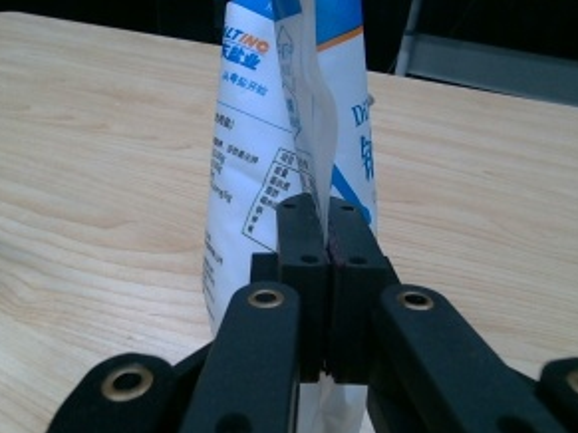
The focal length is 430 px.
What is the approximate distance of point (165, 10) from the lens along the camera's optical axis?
146.8cm

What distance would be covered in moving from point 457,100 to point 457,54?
1207 millimetres

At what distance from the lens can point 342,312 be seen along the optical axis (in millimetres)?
81

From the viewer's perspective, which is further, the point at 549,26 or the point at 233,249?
the point at 549,26

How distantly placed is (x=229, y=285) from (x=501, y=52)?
1556mm

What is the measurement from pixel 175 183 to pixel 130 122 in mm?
107

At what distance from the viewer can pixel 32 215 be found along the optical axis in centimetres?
26.3

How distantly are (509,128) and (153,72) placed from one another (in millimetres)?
355

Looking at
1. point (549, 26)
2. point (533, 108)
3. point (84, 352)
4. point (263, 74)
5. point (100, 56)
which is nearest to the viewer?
point (263, 74)

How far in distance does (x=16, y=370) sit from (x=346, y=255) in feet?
0.56

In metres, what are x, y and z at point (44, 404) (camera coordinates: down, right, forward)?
(0.076, -0.098, 0.171)

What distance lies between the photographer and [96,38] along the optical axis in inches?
21.25

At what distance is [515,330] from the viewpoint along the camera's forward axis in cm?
21.2

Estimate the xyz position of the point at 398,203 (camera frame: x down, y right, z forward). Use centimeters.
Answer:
(-0.9, 7.3, 29.0)

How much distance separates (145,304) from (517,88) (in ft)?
5.12

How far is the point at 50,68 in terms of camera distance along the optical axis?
1.492 feet

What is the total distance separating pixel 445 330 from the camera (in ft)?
0.21

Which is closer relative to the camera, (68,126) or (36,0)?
(68,126)

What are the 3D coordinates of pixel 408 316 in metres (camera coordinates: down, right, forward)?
(0.016, 0.019, 0.069)

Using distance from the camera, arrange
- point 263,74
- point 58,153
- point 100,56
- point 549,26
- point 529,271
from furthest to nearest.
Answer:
1. point 549,26
2. point 100,56
3. point 58,153
4. point 529,271
5. point 263,74

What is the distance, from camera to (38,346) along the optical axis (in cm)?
19.1

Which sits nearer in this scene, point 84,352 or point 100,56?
point 84,352

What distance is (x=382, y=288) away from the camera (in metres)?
0.08
